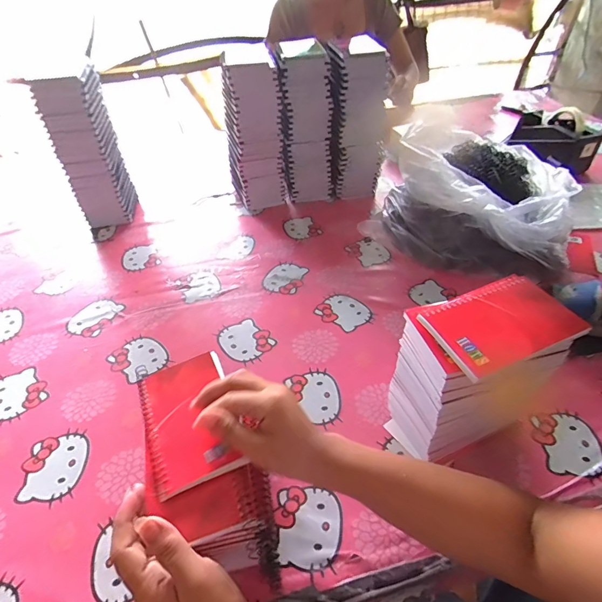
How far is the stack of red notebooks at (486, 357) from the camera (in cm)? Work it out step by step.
Edges: (530, 280), (398, 442)
Actual span ≈ 22.9 cm
Apparent span = √((530 − 398)² + (442 − 280)²) = 209 px
Focal length ≈ 380 px
Depth = focal length × actual span / apparent span = 380 × 22.9 / 209 = 41.6 cm
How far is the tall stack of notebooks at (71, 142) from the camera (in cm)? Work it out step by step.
Edges: (44, 60), (132, 220)
Actual span ≈ 36.1 cm
Apparent span = √((132 − 44)² + (220 − 60)²) = 183 px
Depth = focal length × actual span / apparent span = 380 × 36.1 / 183 = 75.0 cm
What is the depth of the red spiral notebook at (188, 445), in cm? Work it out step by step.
Edges: (170, 366), (202, 483)
Actual span ≈ 11.7 cm
Apparent span = √((202 − 170)² + (483 − 366)²) = 121 px
Depth = focal length × actual span / apparent span = 380 × 11.7 / 121 = 36.7 cm
